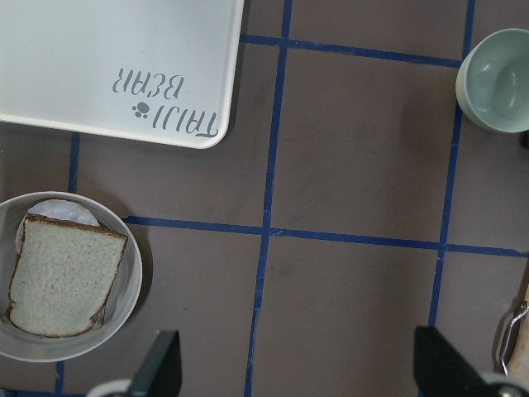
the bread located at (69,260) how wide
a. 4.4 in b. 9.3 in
a. 4.4 in
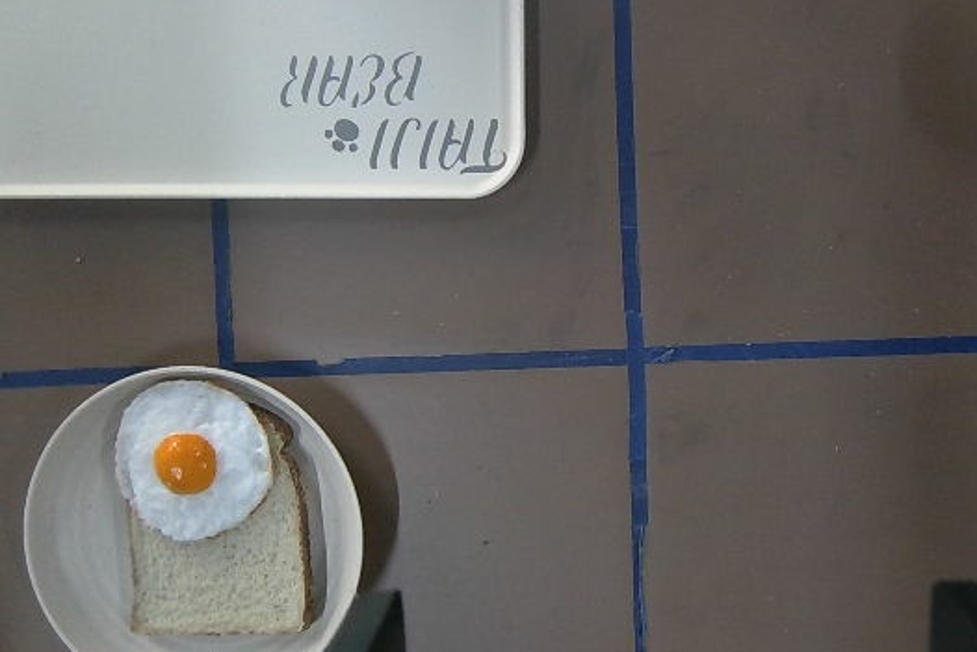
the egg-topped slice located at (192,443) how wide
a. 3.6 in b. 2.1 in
a. 3.6 in
